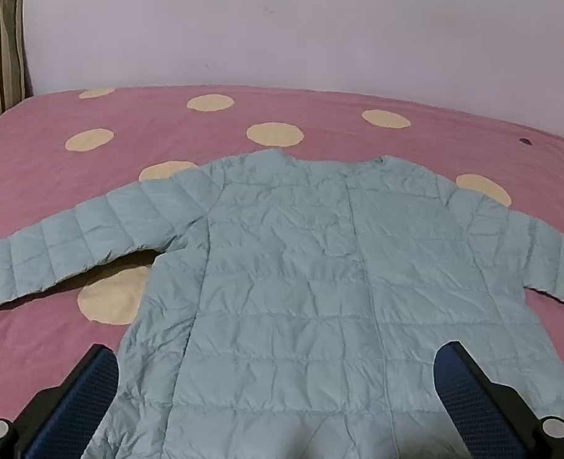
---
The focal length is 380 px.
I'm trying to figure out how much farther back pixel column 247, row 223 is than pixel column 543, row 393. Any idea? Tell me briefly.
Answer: Roughly 19.1 cm.
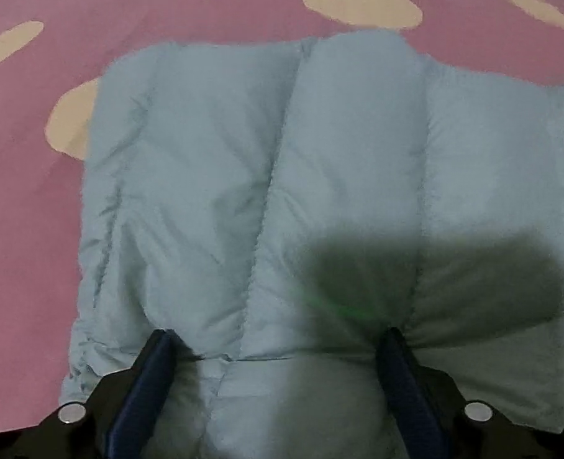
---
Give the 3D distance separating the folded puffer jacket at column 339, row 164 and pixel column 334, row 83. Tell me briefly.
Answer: About 3.7 cm apart.
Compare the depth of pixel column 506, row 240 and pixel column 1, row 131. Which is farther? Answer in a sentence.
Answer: The more distant is pixel column 1, row 131.
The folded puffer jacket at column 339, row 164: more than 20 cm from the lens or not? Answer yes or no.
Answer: no
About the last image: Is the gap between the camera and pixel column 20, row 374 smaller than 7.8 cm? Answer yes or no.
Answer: no
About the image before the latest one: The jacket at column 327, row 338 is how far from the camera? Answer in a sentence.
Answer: Its depth is about 34.0 cm.
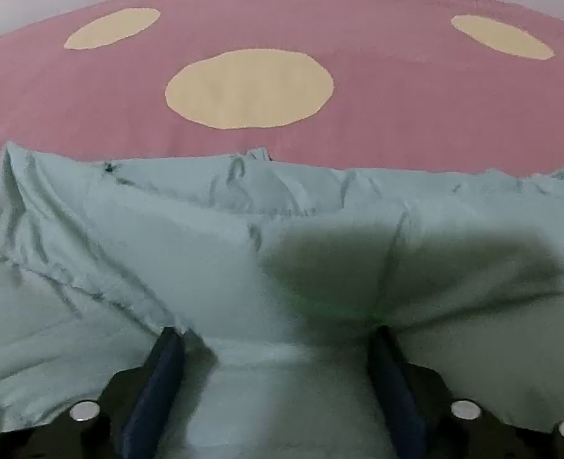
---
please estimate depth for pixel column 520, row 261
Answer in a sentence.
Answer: The depth is 10.7 cm.
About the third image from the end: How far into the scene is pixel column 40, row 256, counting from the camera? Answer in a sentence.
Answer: It's about 40.9 cm away.
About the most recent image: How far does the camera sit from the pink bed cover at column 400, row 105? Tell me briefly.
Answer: Maybe 20.8 cm.
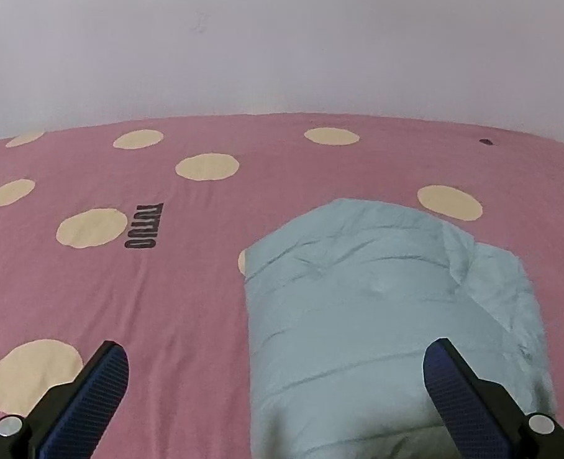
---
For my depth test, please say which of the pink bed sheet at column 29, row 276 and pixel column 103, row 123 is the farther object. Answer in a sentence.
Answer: Pixel column 103, row 123 is deeper.
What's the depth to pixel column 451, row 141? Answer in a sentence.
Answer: Pixel column 451, row 141 sits about 77.9 cm away.
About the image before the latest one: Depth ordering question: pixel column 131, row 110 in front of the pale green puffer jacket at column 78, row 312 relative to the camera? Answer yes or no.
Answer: no
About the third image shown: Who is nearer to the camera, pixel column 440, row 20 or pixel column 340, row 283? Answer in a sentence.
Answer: It's pixel column 340, row 283.
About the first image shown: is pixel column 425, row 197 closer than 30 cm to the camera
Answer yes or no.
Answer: no
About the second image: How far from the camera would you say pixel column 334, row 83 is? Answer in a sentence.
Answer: It's about 13.8 cm away.
